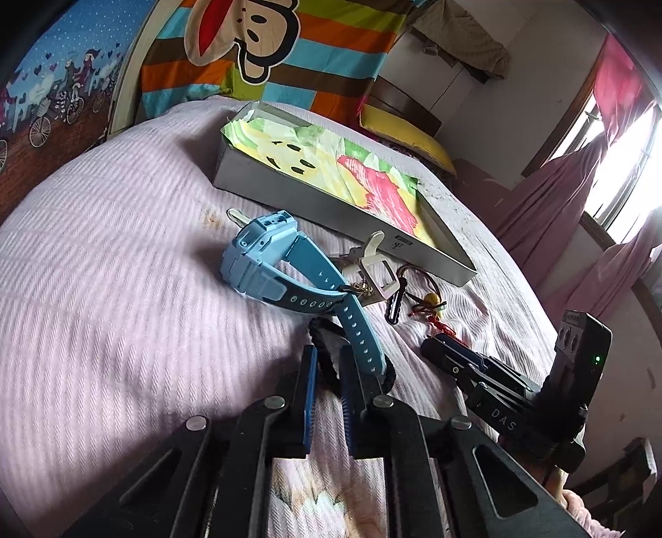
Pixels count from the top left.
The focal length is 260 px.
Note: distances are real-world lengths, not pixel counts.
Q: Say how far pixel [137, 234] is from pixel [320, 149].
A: It's about 337 millimetres.
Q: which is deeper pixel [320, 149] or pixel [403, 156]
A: That's pixel [403, 156].
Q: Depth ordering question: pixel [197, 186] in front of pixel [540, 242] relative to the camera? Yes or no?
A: yes
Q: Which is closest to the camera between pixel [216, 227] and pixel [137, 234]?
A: Pixel [137, 234] sits closer.
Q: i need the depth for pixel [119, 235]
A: 90 millimetres from the camera.
